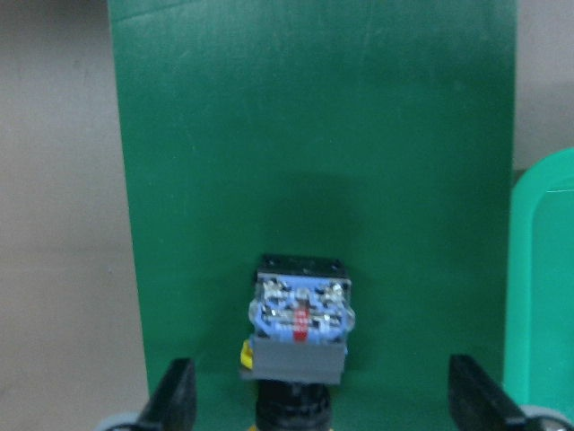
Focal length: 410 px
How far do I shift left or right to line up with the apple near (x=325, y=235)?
I don't see an apple.
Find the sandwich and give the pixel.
There isn't a sandwich in this view.
